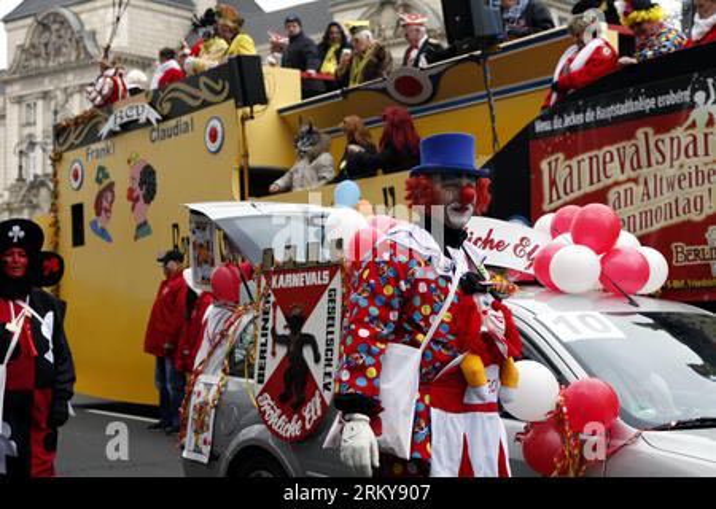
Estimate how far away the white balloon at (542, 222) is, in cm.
756.4
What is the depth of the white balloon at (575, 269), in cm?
625.8
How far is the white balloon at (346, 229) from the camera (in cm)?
699.6
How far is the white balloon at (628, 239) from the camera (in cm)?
694.1
